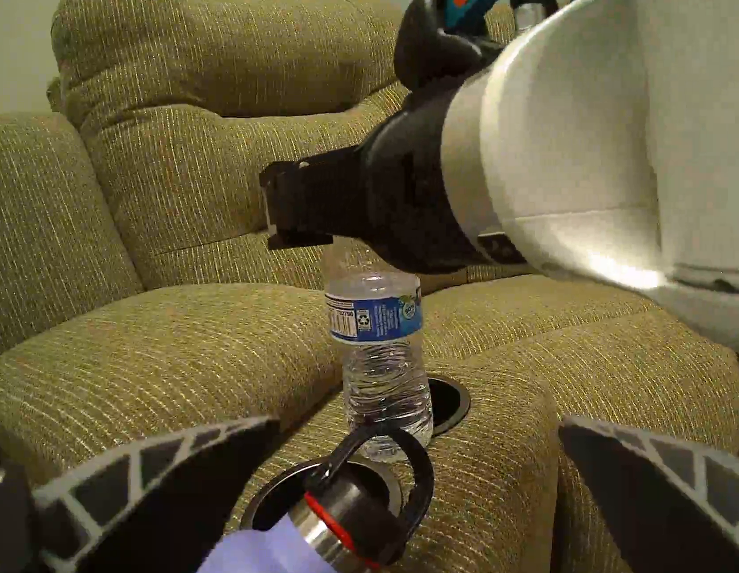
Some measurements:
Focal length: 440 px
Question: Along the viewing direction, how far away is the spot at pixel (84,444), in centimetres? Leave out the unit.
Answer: 26.2

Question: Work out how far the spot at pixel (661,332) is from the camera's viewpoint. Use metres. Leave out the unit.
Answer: 0.560

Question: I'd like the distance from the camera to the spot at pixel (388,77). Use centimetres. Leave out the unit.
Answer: 90.1

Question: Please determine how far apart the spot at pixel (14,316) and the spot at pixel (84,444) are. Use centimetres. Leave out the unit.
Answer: 39.4

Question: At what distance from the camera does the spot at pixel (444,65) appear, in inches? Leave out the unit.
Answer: 6.6

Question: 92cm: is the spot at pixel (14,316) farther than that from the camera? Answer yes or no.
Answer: No.

